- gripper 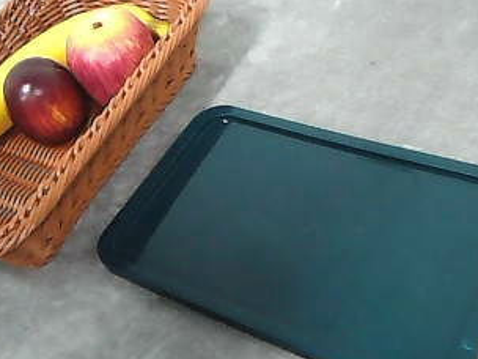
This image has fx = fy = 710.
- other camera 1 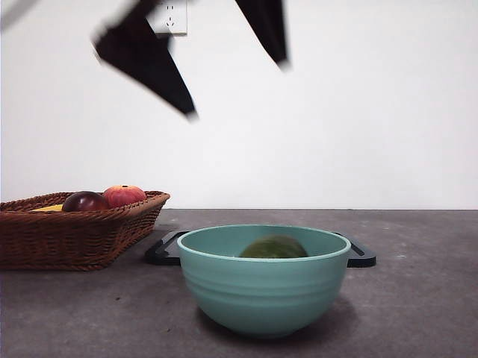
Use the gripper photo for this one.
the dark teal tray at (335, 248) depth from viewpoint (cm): 45.1
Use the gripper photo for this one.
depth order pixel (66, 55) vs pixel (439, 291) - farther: pixel (66, 55)
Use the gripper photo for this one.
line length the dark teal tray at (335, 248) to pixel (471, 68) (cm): 18.8
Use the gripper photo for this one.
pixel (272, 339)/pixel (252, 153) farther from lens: pixel (252, 153)
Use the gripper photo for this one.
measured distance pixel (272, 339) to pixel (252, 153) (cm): 16.0
